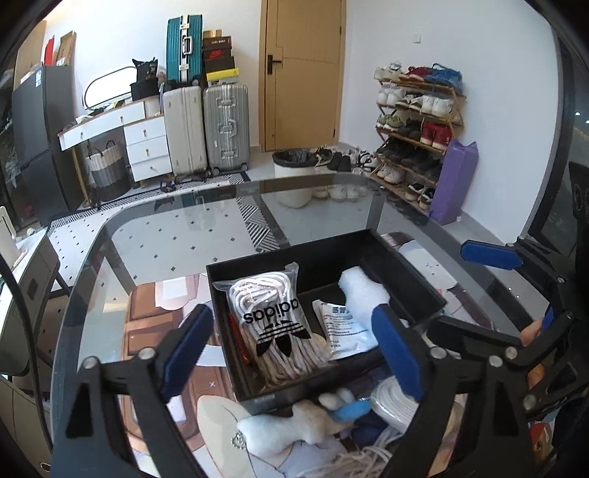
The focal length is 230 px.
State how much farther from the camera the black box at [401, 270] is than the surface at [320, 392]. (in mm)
Around 45 mm
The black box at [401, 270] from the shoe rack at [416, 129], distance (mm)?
Around 1569 mm
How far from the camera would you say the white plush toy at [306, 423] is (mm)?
Around 123 mm
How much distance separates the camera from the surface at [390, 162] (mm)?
Around 1679 mm
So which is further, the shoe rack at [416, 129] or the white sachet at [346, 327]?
The shoe rack
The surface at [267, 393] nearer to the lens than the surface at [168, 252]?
Yes
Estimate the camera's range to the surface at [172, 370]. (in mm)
Around 62 mm
